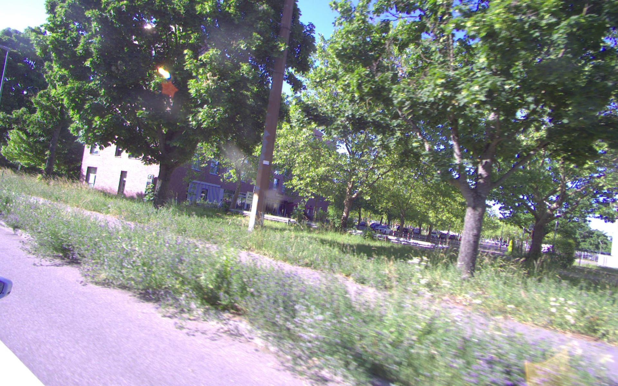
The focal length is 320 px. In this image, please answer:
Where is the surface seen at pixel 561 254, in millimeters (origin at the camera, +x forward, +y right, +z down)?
(25154, 19873, 4038)

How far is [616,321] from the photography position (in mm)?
5066

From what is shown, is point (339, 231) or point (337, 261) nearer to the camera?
point (337, 261)

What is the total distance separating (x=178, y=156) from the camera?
42.3 ft

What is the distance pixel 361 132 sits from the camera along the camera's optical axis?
331 inches

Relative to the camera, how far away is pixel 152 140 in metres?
14.4

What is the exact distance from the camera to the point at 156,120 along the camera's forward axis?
10.7m

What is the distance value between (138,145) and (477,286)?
41.0 ft

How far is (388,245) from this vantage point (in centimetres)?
1925

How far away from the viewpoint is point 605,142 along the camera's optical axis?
6323mm

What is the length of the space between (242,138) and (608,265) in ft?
171

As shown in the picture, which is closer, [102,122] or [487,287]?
[487,287]

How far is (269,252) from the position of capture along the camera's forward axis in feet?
28.7

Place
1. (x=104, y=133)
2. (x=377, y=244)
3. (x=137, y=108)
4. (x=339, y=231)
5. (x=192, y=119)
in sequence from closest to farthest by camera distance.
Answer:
(x=192, y=119) < (x=104, y=133) < (x=137, y=108) < (x=377, y=244) < (x=339, y=231)

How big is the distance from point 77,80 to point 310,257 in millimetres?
10171

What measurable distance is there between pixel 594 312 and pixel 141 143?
14265mm

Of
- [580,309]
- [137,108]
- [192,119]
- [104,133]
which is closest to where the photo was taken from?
[580,309]

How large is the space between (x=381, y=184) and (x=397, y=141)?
899 inches

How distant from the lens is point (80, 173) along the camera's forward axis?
153 feet

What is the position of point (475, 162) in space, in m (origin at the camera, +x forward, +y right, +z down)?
(8.72, 4.53, -1.03)

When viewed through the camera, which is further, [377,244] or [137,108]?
[377,244]

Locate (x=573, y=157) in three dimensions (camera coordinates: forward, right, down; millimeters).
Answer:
(7208, 5979, -971)

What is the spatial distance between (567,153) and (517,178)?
699cm
